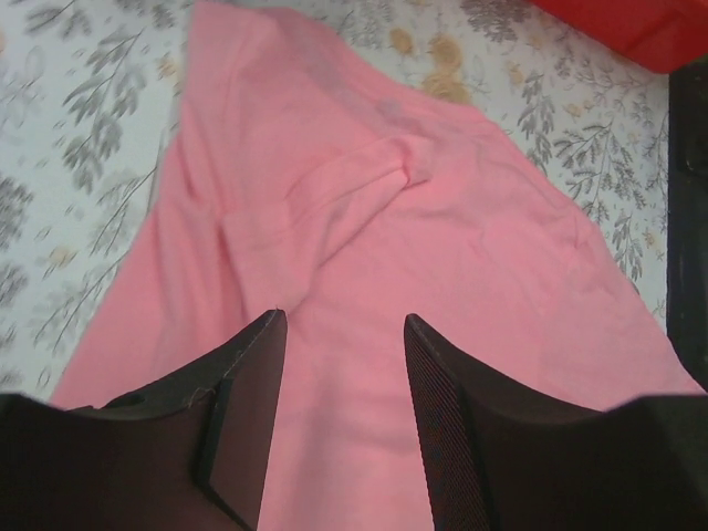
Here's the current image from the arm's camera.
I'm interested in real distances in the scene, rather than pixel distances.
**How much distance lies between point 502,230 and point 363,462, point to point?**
roughly 19.2 centimeters

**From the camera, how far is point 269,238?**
roughly 26.2 centimeters

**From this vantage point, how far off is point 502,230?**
roughly 32.5 centimeters

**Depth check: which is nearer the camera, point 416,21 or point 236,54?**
point 236,54

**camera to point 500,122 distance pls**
roughly 34.7 centimeters

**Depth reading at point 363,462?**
roughly 25.9 centimeters

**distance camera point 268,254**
roughly 25.8 centimeters

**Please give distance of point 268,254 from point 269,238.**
roughly 1.1 centimeters

